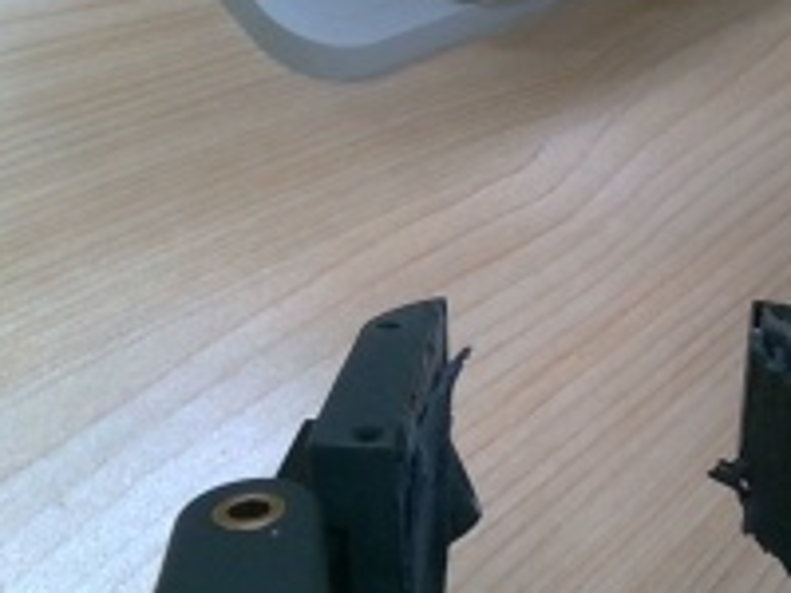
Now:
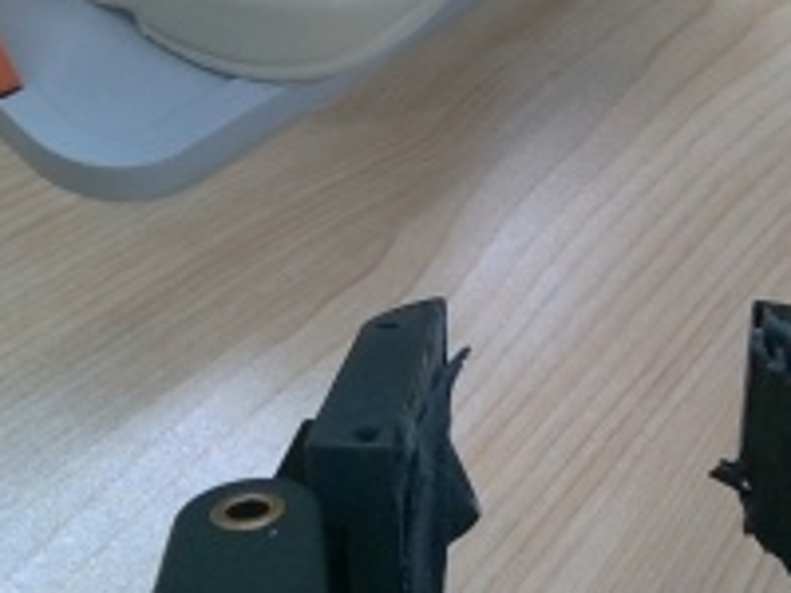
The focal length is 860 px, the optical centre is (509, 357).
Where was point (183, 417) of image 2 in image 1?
[357, 252]
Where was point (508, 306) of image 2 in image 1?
[635, 218]
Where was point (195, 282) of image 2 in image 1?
[376, 151]
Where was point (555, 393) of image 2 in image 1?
[670, 295]
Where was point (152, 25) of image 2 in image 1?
out of view
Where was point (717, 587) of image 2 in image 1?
out of view
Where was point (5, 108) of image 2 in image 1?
out of view
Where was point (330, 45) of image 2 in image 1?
out of view
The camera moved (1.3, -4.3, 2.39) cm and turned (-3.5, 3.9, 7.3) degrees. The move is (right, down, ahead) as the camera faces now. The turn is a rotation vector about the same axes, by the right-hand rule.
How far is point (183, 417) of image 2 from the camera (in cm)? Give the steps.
In image 1: (357, 252)
Lens distortion: small
With the camera's turn undone = (357, 252) rotated by (3.5, -3.9, -7.3) degrees = (278, 221)
Disparity in y = 221 - 417 = -196 px
Pixels from centre = 221 - 357 = -136 px
Depth = (focal length * move down - pixels from centre * move ahead) / disparity = (860 * (-4.3) - (-136) * 2.39) / (-196) = (-3698 - (-325.04)) / (-196) = -3372.96 / (-196) = 17.2 cm
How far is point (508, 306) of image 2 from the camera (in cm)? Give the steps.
In image 1: (635, 218)
Lens distortion: small
With the camera's turn undone = (635, 218) rotated by (3.5, -3.9, -7.3) degrees = (555, 153)
Disparity in y = 153 - 306 = -153 px
Pixels from centre = 153 - 357 = -204 px
Depth = (focal length * move down - pixels from centre * move ahead) / disparity = (860 * (-4.3) - (-204) * 2.39) / (-153) = (-3698 - (-487.56)) / (-153) = -3210.44 / (-153) = 21.0 cm
